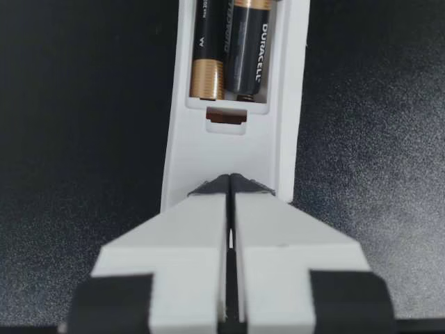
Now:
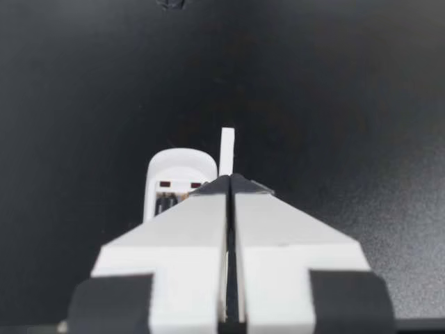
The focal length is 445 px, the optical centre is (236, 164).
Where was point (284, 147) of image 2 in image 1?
out of view
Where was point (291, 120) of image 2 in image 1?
out of view
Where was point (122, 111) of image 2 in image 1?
out of view
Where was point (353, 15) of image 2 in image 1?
out of view
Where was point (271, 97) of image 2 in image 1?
out of view
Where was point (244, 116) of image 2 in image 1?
out of view
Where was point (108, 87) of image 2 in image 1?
out of view
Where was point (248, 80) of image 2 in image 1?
out of view
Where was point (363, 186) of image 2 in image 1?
out of view
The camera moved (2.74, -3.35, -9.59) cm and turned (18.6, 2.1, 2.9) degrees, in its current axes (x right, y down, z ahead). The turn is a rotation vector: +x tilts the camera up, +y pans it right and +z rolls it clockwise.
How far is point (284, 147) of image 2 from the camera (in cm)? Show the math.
Match in image 1: out of view, so can't triangulate
Depth ≈ 32.3 cm
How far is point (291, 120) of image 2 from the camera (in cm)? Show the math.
Match in image 1: out of view, so can't triangulate
Depth ≈ 33.0 cm
